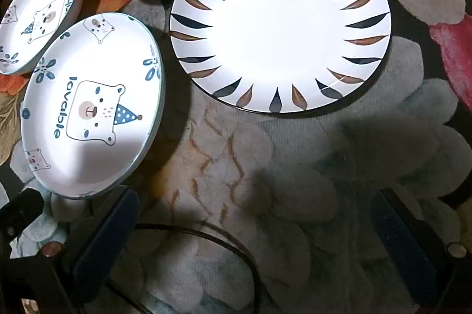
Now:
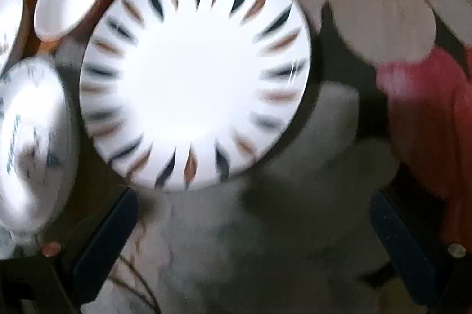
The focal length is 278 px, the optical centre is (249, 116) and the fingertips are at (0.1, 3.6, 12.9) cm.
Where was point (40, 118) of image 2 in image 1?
[105, 75]
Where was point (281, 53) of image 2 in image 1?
[362, 10]
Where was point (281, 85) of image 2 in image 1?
[367, 33]
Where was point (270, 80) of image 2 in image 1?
[355, 30]
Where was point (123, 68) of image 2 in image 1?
[211, 21]
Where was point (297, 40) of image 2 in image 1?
out of view
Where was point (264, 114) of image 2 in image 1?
[355, 56]
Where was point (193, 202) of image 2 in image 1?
[295, 137]
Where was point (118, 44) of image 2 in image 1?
out of view
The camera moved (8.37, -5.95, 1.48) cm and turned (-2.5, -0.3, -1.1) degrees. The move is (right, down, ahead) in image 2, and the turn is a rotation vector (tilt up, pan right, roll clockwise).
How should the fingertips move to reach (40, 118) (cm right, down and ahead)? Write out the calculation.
In image 1: (105, 75)
Lens distortion: too large to triangulate
Depth by eye: about 24.1 cm
Right of the camera: about -22.9 cm
Down from the camera: about 0.2 cm
Offset = (right, down, depth) - fingertips = (-22.9, 0.2, 24.1) - (0.1, 3.6, 12.9) = (-23.0, -3.4, 11.2) cm
Is that point where the fingertips would close? no
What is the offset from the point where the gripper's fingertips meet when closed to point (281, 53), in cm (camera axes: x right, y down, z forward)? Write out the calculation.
In image 1: (362, 10)
Lens distortion: too large to triangulate
Depth by eye: about 21.1 cm
Right of the camera = (x - centre x) * depth / focal length = (281 - 249) * 21.1 / 278 = 2.4 cm
Down from the camera = (y - centre y) * depth / focal length = (53 - 116) * 21.1 / 278 = -4.8 cm
Offset = (right, down, depth) - fingertips = (2.4, -4.8, 21.1) - (0.1, 3.6, 12.9) = (2.3, -8.4, 8.2) cm
Is that point where the fingertips would close? no
